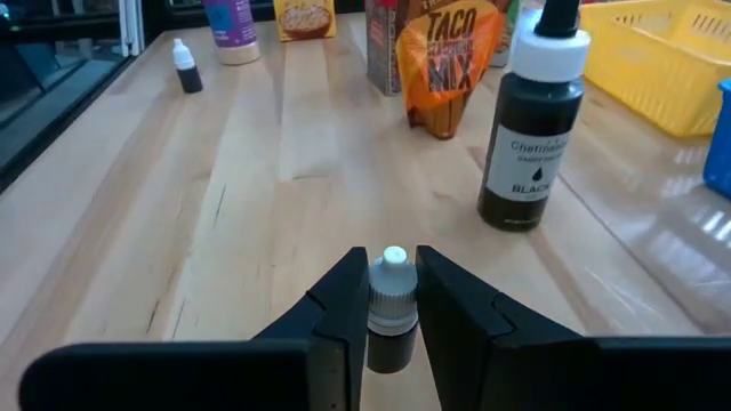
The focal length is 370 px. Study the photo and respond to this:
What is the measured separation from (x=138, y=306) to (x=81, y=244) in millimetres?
67

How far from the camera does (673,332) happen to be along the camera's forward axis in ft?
0.491

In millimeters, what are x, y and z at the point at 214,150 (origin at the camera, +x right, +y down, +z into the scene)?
(-110, -40, 277)

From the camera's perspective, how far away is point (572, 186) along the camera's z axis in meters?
0.224

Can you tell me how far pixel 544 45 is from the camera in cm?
14.2

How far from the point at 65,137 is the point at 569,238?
37.5 cm

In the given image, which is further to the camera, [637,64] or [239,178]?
[637,64]

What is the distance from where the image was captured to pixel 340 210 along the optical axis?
0.713ft

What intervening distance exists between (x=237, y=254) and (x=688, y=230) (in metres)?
0.236

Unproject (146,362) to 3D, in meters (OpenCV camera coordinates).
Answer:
(-0.020, 0.015, 0.035)

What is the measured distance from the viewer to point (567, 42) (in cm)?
14.2

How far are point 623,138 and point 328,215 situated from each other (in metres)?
0.216

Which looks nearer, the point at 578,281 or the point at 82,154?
the point at 578,281

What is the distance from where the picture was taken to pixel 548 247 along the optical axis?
0.189 m

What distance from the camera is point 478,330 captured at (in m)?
0.064

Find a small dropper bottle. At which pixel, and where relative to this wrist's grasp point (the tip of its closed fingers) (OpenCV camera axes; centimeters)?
(391,299), offset (-0.3, 0.6, -1.4)

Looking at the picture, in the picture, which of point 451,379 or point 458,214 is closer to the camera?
point 451,379

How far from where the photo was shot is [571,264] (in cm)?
17.9
